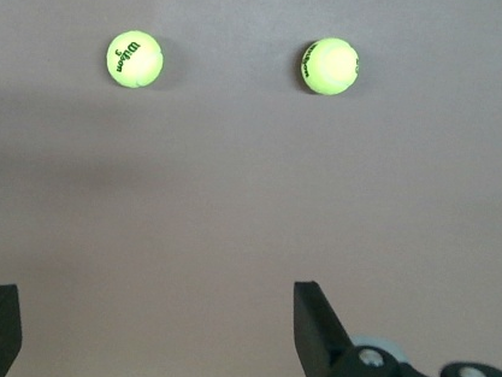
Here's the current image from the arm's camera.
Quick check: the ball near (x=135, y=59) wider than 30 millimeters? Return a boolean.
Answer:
True
